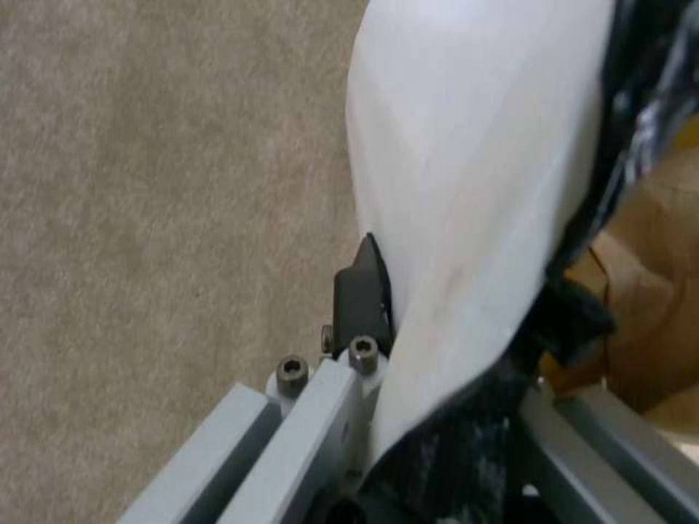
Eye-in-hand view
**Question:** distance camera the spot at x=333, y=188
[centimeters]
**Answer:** About 49.3 centimeters from the camera.

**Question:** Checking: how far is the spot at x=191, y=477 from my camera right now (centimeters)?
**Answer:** Looks like 6.5 centimeters.

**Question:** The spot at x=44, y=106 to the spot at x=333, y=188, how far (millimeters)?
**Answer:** Approximately 309 millimeters.

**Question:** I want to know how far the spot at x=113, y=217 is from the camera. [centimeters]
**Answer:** The spot at x=113, y=217 sits about 34.3 centimeters away.

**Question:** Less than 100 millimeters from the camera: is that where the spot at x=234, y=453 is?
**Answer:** yes

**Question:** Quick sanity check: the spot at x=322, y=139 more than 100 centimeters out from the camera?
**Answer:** no

